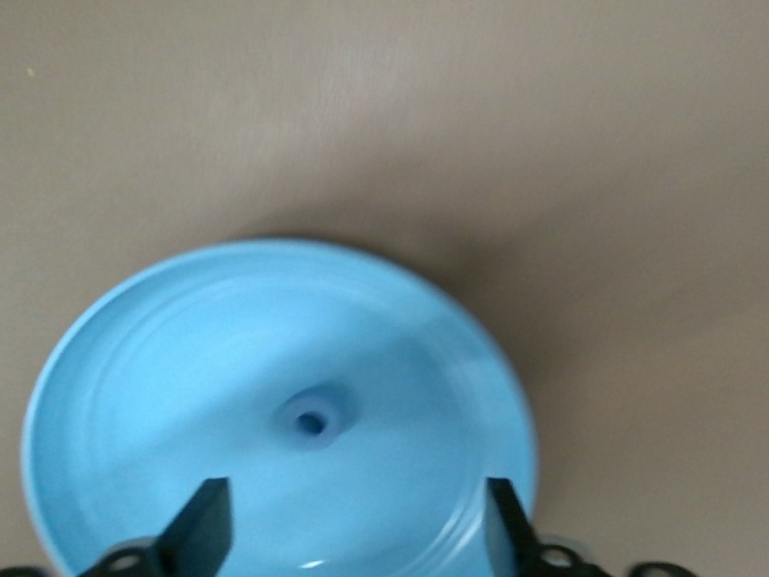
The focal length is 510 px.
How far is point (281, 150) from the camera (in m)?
0.190
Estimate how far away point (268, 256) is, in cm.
18.0
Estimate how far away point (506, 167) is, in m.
0.195
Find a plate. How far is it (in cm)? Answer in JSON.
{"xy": [122, 377], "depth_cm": 20.2}
